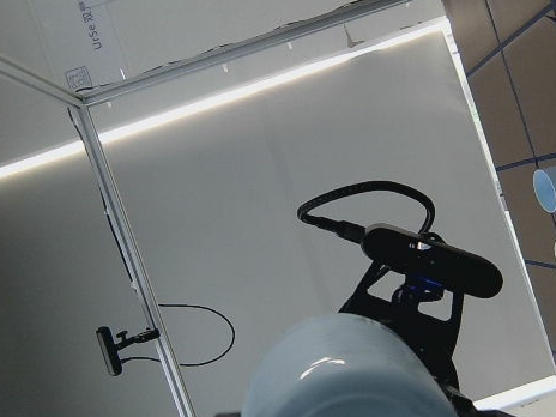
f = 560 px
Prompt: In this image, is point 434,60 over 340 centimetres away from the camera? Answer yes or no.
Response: no

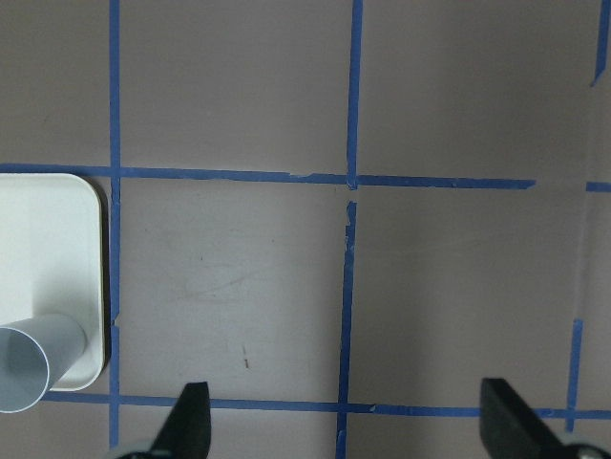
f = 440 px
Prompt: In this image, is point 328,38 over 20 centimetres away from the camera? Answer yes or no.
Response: yes

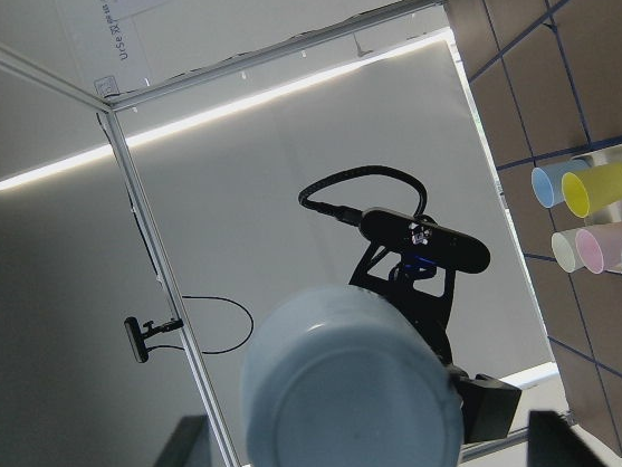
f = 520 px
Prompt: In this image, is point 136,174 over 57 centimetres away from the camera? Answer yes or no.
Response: yes

